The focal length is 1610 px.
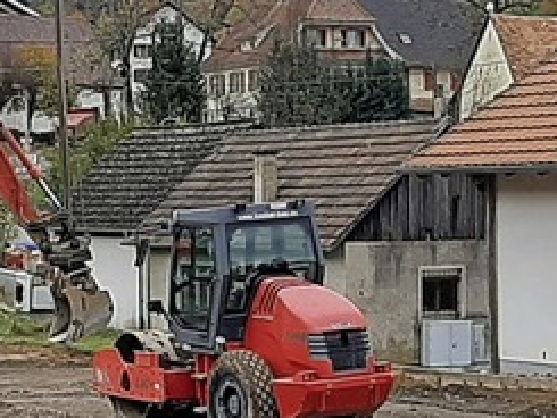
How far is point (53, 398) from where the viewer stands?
19836 mm

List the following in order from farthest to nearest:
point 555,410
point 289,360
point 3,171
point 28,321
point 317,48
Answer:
point 317,48, point 28,321, point 3,171, point 555,410, point 289,360

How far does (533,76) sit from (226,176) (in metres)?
9.42

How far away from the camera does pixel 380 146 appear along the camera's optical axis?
27913mm

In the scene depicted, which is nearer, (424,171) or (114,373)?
(114,373)

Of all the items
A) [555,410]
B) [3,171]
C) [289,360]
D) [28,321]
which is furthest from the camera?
[28,321]

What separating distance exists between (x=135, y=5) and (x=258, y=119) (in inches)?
345

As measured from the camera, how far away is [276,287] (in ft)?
51.7

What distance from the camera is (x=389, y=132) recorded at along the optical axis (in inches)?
1106

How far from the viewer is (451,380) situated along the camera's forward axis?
69.4ft

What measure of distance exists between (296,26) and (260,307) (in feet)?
207

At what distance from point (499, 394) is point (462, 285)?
19.7ft

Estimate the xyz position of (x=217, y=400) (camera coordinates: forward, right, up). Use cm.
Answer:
(1592, -60, -189)

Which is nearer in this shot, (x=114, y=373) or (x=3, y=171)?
(x=114, y=373)

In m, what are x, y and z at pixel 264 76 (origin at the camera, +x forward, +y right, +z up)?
(59.82, -0.51, 4.91)

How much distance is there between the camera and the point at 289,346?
1531cm

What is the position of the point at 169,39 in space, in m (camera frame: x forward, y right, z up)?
(55.59, -3.75, 5.85)

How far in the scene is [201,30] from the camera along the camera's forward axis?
70.4 metres

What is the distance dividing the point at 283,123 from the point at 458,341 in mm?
30343

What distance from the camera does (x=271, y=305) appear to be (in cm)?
1561

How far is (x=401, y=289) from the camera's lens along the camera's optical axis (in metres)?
25.5

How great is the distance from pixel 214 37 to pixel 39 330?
4547cm

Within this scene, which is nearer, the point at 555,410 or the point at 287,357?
the point at 287,357
